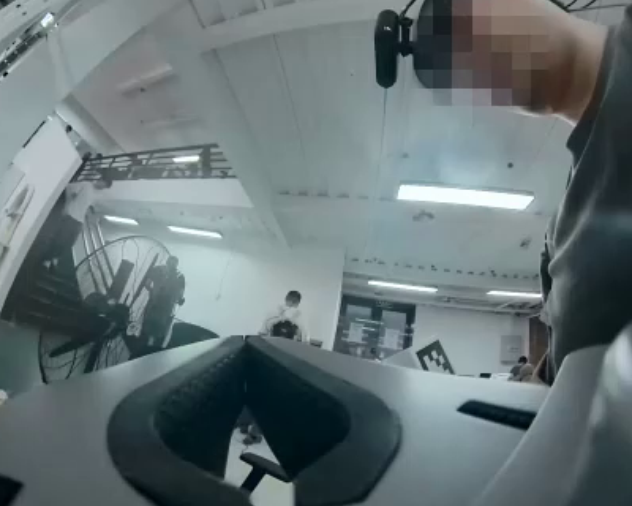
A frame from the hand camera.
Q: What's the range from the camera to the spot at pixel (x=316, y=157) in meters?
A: 2.23
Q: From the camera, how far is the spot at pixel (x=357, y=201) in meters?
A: 2.83
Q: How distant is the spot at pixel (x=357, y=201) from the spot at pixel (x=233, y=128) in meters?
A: 1.65
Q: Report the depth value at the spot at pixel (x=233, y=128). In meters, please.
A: 1.73
